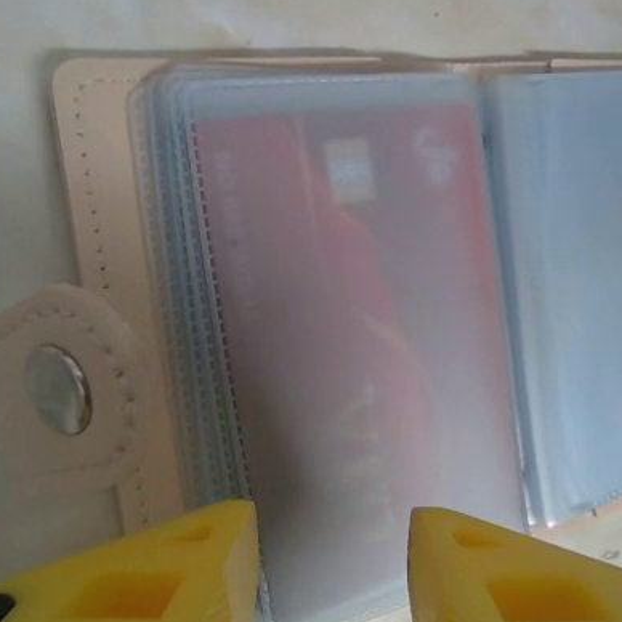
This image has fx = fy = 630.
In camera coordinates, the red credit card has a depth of 112 mm.
